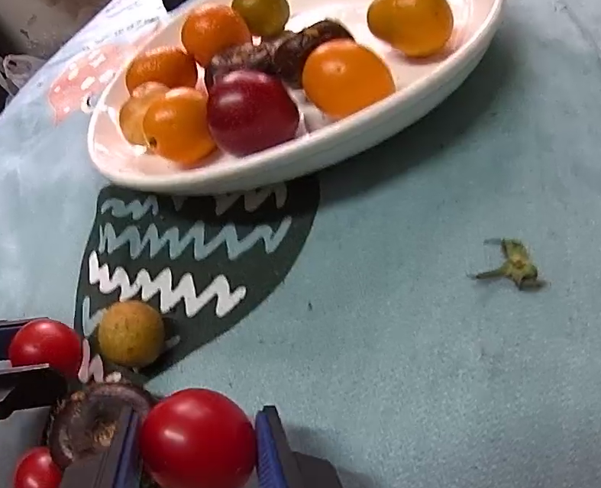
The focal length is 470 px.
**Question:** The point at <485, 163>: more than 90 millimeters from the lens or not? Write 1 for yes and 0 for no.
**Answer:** 1

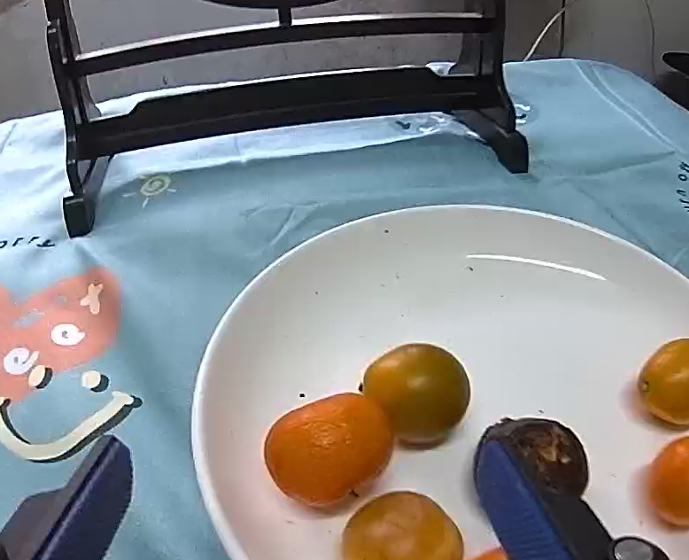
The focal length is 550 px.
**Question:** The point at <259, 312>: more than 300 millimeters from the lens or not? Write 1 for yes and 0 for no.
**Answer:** 0

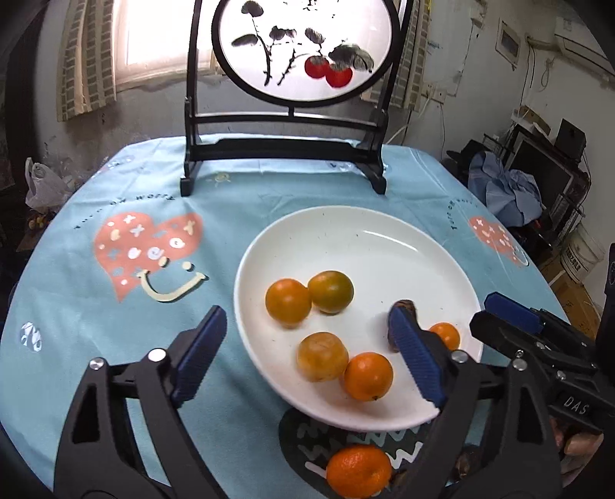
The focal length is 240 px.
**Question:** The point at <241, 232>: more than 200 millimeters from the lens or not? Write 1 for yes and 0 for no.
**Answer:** 1

